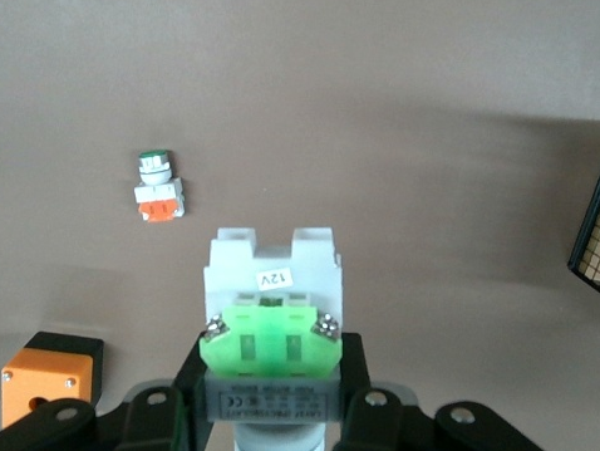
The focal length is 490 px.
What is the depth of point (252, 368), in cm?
13.2
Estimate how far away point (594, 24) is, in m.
0.443
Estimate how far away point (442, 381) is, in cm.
53.8
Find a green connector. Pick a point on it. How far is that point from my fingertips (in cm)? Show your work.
Where the fingertips would meet: pixel (278, 376), depth ≈ 16.4 cm
Green connector: pixel (267, 341), depth ≈ 13.1 cm
Ahead = object depth − fingertip depth = 13.1 − 16.4 = -3.3 cm
Right of the fingertips ≈ -0.1 cm
Down from the fingertips ≈ -2.2 cm
Distance = √(ahead² + right² + down²) = √((-3.3)² + (-0.1)² + (-2.2)²) = 4.0 cm
